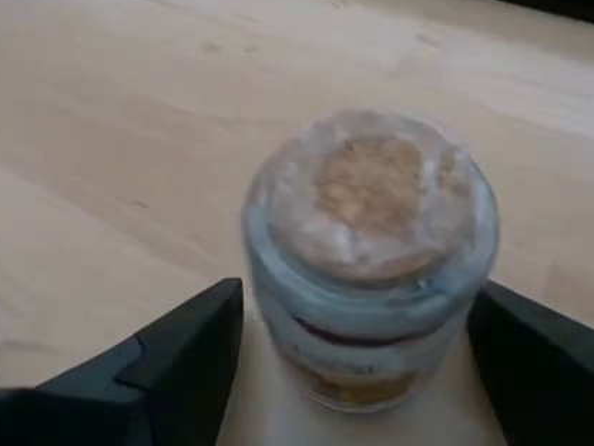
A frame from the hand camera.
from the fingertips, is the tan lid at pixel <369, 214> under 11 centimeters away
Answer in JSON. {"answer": true}
